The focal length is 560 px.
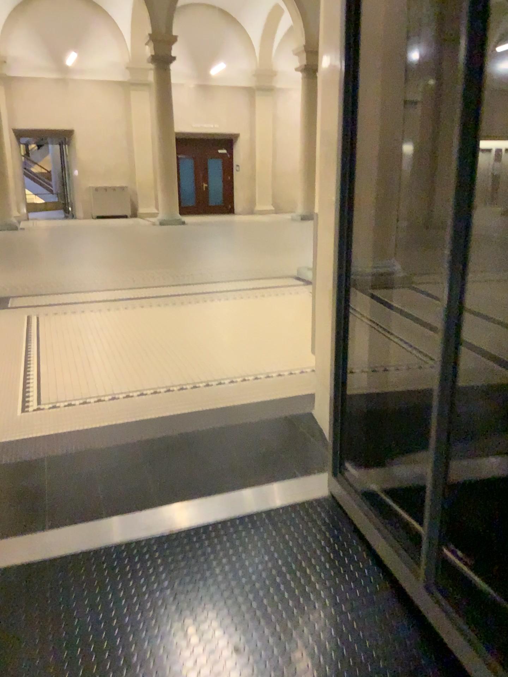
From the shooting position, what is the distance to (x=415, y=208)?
5.73ft

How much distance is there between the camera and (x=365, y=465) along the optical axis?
83.7 inches

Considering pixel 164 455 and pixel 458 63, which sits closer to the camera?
pixel 458 63

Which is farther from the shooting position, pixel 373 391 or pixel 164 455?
pixel 164 455

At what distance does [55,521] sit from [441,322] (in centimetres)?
152

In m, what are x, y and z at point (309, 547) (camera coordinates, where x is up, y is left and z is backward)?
(-0.75, -0.20, -1.94)

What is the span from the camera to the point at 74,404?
3.16m

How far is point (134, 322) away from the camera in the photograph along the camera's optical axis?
4.99 metres

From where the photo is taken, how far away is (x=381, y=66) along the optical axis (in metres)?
1.78

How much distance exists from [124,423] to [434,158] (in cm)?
204

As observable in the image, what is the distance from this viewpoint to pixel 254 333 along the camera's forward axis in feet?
15.0

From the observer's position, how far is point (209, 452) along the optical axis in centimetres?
260

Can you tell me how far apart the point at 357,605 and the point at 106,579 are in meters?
0.78

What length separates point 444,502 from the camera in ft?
5.00

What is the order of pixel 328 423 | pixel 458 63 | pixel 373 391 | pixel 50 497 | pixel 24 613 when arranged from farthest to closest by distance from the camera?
pixel 328 423 → pixel 50 497 → pixel 373 391 → pixel 24 613 → pixel 458 63

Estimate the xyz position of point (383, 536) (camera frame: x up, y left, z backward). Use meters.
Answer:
(-0.67, -0.42, -1.82)

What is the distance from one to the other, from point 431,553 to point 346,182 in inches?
46.9

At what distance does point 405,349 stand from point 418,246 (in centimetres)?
34

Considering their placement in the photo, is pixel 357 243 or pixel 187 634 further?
pixel 357 243

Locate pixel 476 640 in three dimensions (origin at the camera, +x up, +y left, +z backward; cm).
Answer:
(-78, -57, -142)

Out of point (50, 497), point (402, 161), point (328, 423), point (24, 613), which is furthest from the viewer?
point (328, 423)

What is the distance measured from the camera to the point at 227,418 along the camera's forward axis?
302 cm

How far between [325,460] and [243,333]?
7.27ft
